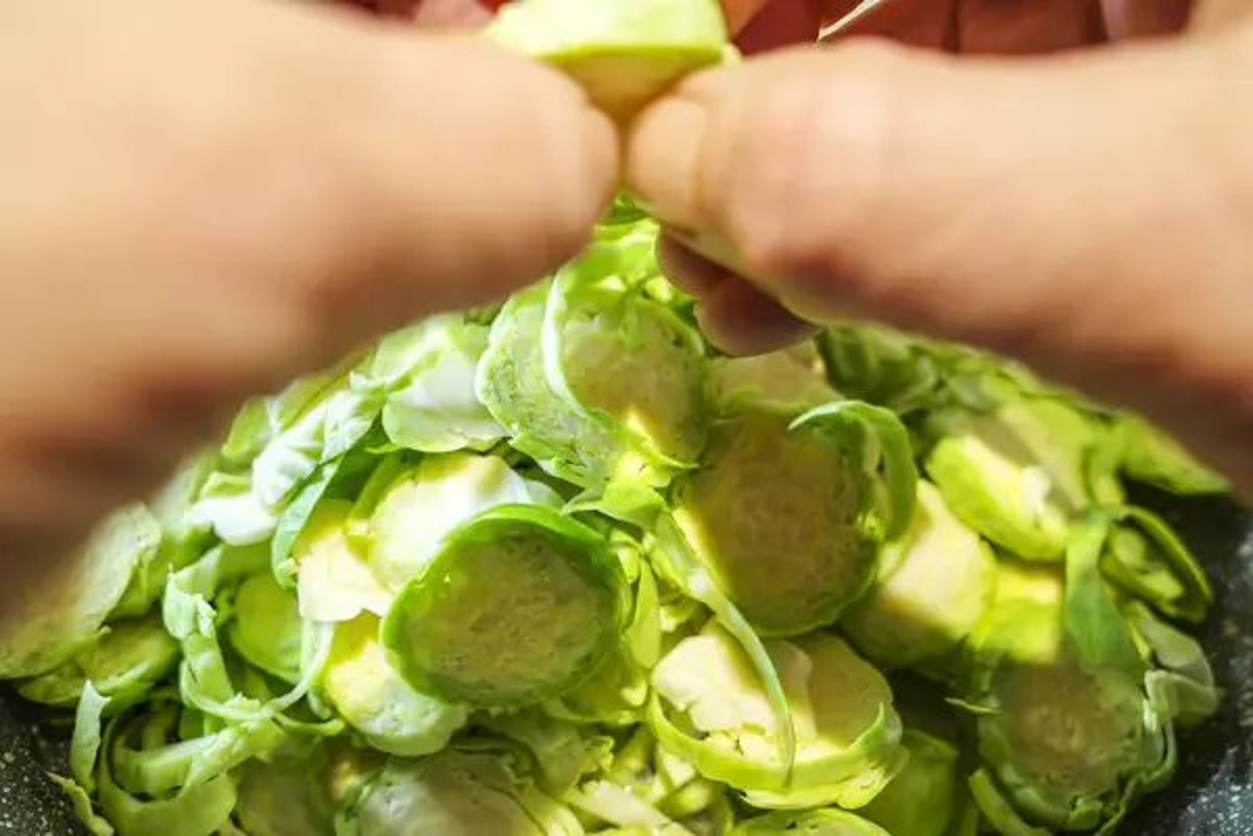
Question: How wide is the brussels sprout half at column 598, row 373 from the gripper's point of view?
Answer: about 31 mm

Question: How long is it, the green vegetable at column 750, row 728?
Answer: about 35 mm

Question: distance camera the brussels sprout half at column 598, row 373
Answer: about 309 mm

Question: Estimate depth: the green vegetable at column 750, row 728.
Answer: about 305 mm

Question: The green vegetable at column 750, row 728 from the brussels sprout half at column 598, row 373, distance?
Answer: about 52 mm

